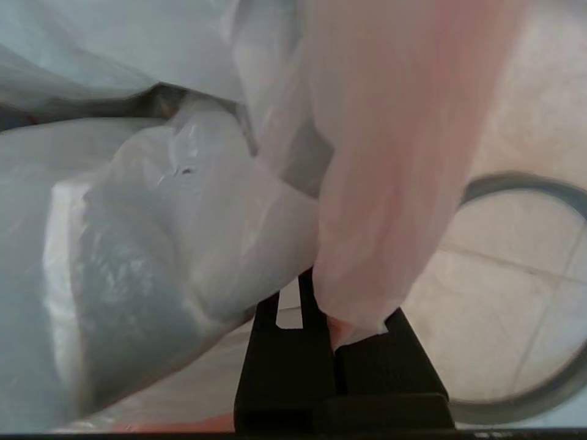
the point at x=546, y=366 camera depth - 41 centimetres.
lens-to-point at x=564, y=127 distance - 35 centimetres.
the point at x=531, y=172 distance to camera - 36 centimetres.
